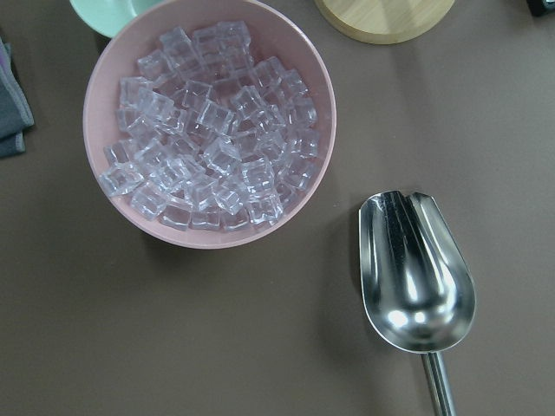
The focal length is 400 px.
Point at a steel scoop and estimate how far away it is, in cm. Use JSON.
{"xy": [419, 298], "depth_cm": 36.7}
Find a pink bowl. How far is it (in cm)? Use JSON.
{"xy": [276, 36], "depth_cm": 33.3}
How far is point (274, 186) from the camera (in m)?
0.337
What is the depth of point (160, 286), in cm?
41.1
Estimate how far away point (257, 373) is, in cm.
40.3
